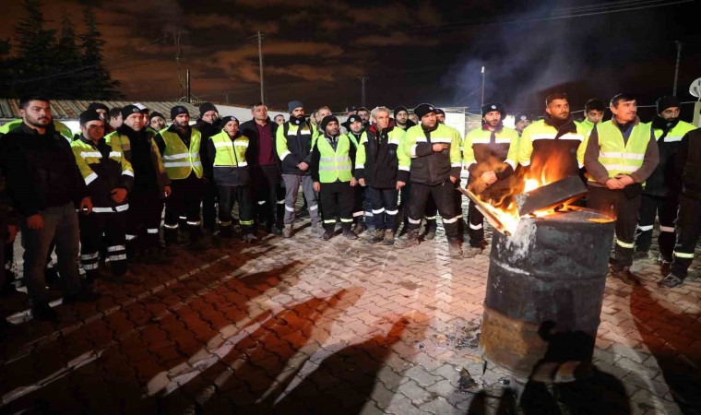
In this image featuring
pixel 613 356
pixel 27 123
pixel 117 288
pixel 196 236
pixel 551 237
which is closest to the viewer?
pixel 551 237

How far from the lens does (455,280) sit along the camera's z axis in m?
5.20

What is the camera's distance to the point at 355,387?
10.1ft

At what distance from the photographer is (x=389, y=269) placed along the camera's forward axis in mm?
5664

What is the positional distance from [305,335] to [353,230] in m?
3.99

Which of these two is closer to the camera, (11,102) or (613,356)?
(613,356)

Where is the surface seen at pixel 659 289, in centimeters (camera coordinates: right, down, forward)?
(362, 96, 477)

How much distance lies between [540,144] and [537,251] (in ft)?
9.25

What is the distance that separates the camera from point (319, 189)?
7.36 meters

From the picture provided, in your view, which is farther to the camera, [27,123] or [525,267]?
[27,123]

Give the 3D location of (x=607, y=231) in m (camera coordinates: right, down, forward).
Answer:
(1.81, 0.17, 2.87)

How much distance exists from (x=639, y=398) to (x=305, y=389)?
2.39 meters

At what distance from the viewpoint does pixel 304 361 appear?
11.3 feet

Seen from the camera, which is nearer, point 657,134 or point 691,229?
point 691,229

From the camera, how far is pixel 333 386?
309cm

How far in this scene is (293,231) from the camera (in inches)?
309

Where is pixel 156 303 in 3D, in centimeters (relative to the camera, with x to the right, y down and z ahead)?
(-224, 111, 470)

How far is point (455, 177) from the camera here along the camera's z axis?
620cm

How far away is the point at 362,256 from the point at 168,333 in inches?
120

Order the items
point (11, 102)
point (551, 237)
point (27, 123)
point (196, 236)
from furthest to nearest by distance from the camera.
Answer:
point (11, 102)
point (196, 236)
point (27, 123)
point (551, 237)

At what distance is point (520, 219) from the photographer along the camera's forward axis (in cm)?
293

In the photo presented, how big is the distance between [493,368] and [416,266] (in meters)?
2.55

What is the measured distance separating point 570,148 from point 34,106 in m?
6.00
